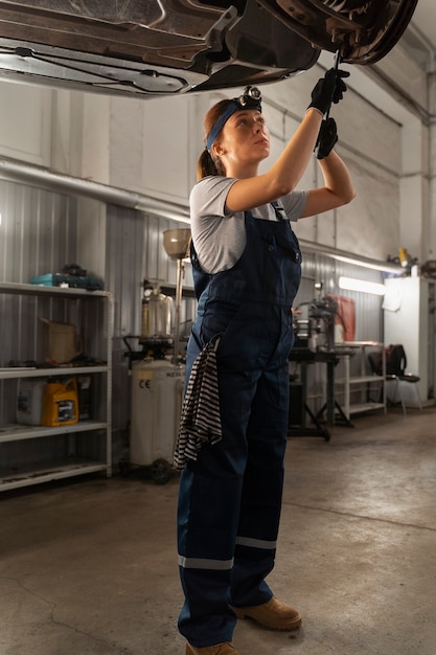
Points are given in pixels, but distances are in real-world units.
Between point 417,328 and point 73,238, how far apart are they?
564 centimetres

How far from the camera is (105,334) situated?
420cm

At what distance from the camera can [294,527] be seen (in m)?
3.00

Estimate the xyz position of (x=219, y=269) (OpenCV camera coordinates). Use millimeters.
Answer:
(3, -168, 1671)

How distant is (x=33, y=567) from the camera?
2461 mm

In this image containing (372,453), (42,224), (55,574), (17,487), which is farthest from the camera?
(372,453)

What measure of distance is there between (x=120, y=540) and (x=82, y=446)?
173cm

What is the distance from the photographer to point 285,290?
173cm

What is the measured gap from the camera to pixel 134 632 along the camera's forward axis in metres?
1.88

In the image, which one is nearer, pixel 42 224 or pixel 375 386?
pixel 42 224

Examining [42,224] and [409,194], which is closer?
[42,224]

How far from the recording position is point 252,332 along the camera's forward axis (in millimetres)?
1652

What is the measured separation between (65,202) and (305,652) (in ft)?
11.8

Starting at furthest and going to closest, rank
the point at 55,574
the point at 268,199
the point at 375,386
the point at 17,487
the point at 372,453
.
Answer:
1. the point at 375,386
2. the point at 372,453
3. the point at 17,487
4. the point at 55,574
5. the point at 268,199

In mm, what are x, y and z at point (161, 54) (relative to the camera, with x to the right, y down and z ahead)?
(-167, -804, 1706)

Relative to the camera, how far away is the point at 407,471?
4.32 meters

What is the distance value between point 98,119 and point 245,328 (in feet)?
11.1

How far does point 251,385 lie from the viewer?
1676 millimetres

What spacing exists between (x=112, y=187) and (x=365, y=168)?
17.7ft

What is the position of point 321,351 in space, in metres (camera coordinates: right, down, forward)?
(1.08, 0.25, 6.04)

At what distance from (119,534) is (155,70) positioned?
215 cm

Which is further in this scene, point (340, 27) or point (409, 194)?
point (409, 194)

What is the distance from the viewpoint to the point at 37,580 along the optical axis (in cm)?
233
